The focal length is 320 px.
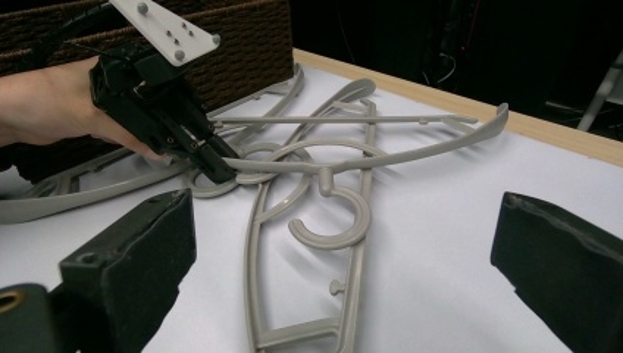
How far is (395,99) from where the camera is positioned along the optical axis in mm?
442

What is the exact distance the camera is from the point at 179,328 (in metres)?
0.21

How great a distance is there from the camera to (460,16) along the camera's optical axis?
55.00 inches

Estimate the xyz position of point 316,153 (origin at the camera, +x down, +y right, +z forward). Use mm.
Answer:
(-25, 6, 355)

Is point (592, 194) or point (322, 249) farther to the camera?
point (592, 194)

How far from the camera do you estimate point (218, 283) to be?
236mm

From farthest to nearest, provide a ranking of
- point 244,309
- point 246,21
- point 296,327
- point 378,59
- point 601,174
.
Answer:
point 378,59 > point 246,21 > point 601,174 > point 244,309 > point 296,327

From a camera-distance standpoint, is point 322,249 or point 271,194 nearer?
point 322,249

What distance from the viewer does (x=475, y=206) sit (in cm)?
27.8

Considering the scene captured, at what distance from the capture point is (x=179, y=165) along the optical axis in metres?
0.34

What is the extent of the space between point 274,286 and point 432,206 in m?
0.15

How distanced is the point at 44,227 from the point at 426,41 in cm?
143.1

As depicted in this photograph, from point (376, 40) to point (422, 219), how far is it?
4.288ft

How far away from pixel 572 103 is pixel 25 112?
6.110 ft

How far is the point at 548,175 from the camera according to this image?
30.3 cm

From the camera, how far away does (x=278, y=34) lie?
1.532 feet

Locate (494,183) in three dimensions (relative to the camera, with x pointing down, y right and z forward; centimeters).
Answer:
(0.6, 17.3, 29.9)

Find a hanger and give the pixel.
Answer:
[323, 221]
